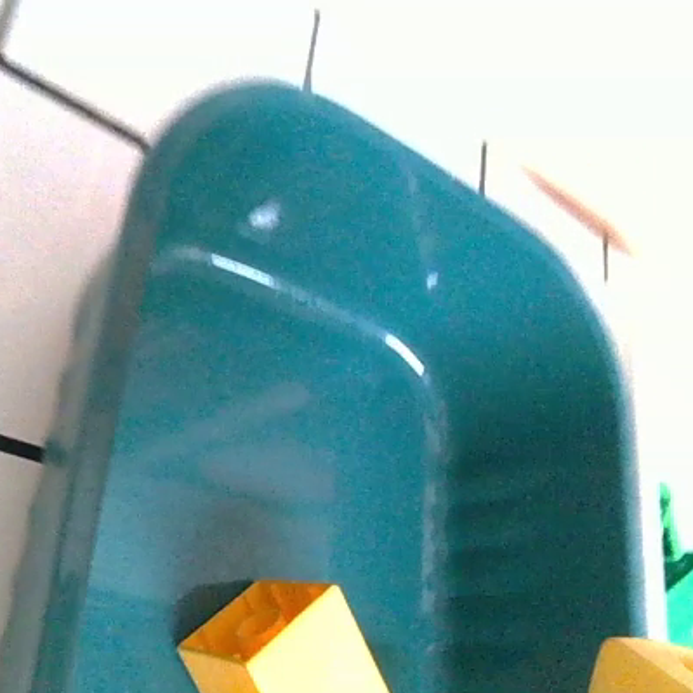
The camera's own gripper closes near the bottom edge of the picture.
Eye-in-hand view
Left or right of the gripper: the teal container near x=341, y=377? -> right
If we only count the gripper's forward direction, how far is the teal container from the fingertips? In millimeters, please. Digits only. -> 141
